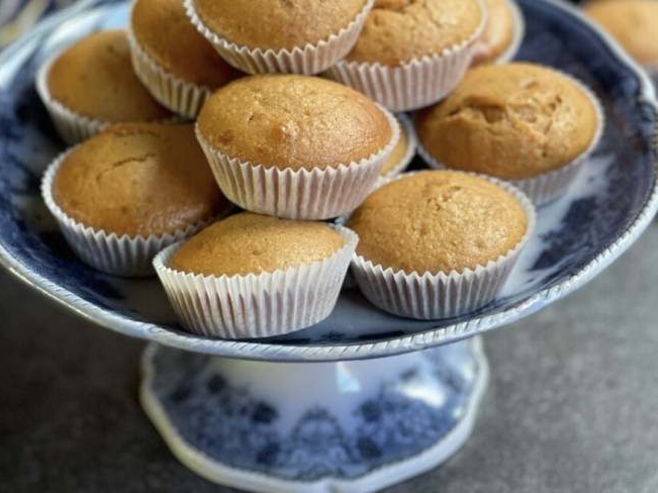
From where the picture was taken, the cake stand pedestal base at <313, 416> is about 55 centimetres away.
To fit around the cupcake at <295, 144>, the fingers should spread 7 centimetres.
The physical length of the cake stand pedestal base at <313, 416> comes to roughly 12 centimetres.
